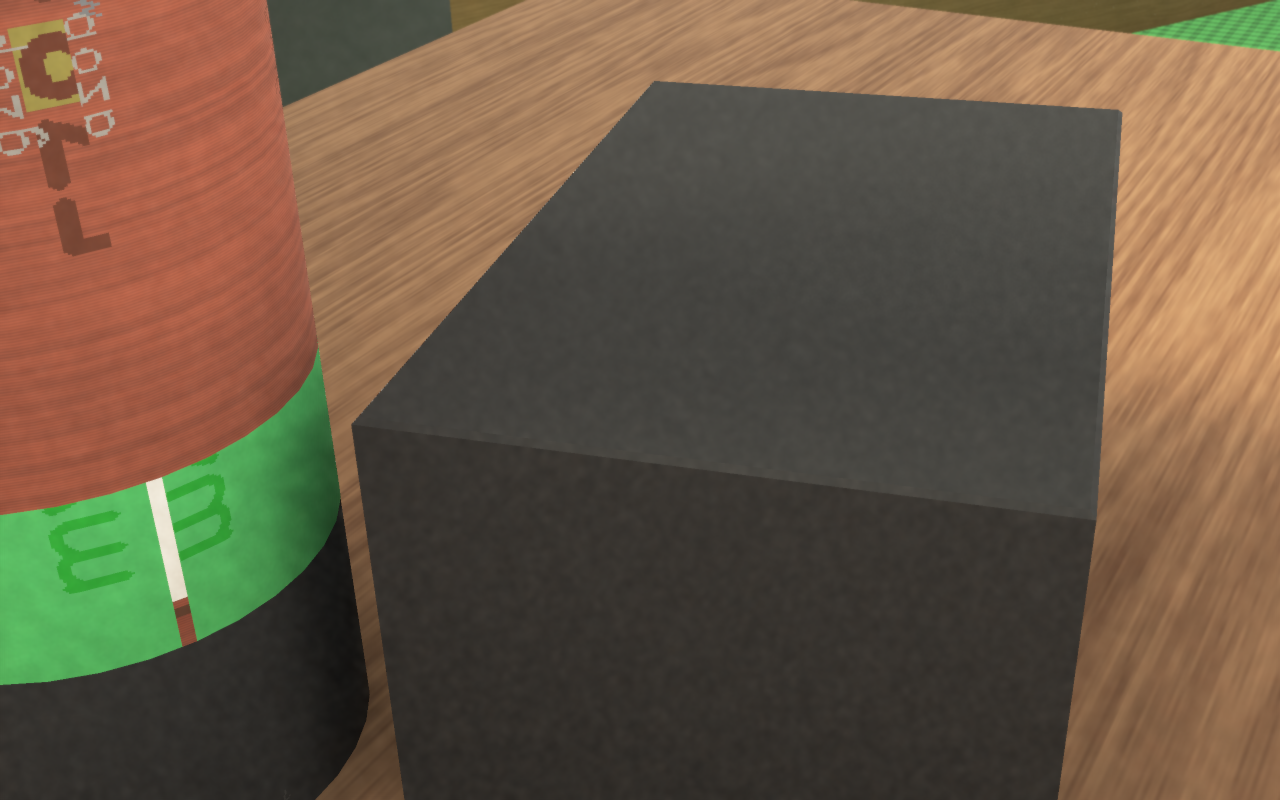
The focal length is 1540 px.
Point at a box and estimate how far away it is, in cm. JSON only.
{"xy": [758, 461], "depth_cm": 18.5}
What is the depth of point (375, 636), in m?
0.277
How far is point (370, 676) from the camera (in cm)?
26.7
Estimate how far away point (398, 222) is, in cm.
44.2
